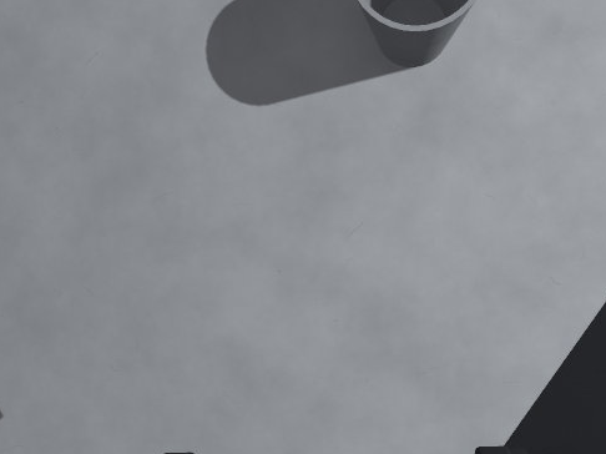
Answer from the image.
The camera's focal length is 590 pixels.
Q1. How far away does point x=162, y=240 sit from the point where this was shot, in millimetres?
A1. Approx. 465 mm

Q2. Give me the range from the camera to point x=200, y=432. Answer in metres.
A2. Approx. 0.460 m

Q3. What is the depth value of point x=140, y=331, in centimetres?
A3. Approx. 46.7 cm

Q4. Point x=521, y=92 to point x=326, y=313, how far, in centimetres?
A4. Approx. 21.4 cm

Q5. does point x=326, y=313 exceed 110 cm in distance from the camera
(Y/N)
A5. N

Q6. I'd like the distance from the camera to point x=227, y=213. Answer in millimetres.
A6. Approx. 457 mm

